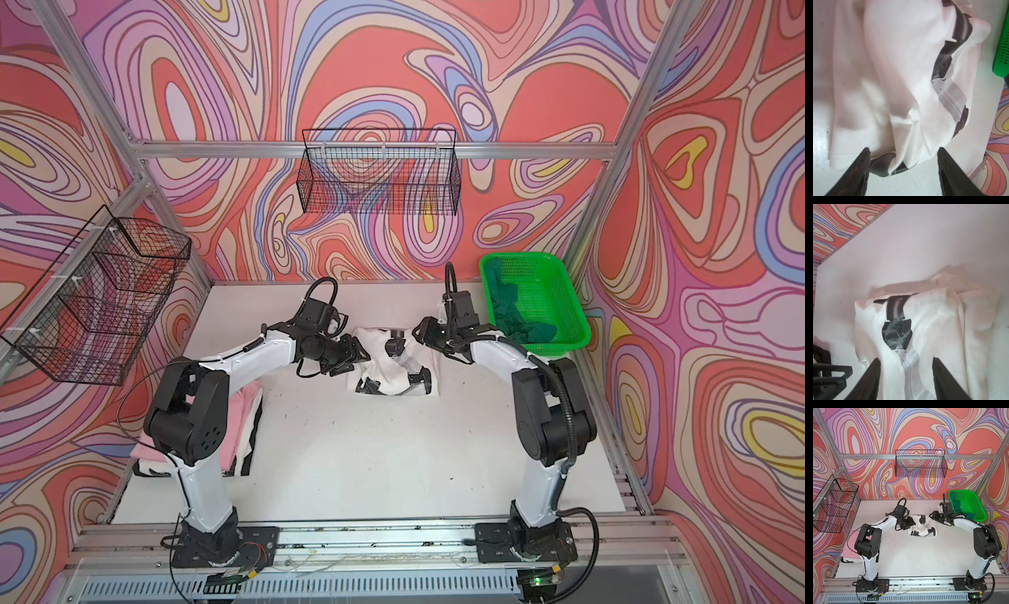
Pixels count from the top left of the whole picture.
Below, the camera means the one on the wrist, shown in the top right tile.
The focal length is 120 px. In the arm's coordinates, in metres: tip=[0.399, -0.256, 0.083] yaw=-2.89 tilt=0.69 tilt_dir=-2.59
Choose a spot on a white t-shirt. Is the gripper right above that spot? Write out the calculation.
White t-shirt: pixel (899, 56)
Spot straight below the gripper: (869, 121)
Offset right in the picture ≈ 0.011 m
Offset up in the picture ≈ 0.071 m
Picture right, in the arm's axes = (cos(yaw), sin(yaw)) = (cos(-2.89), sin(-2.89)) = (-0.969, -0.249)
Picture up, in the arm's axes = (-sin(yaw), cos(yaw)) = (0.249, -0.969)
Move = offset right · picture right + offset up · picture up = 0.011 · (-0.969, -0.249) + 0.071 · (0.249, -0.969) = (0.007, -0.072) m
Goal = tip + move = (0.399, -0.256) + (0.007, -0.072) = (0.406, -0.328) m
Distance to move = √(0.007² + (-0.072)²) = 0.072 m
Lined up (within 0.02 m)? 0.072 ≥ 0.02, so no
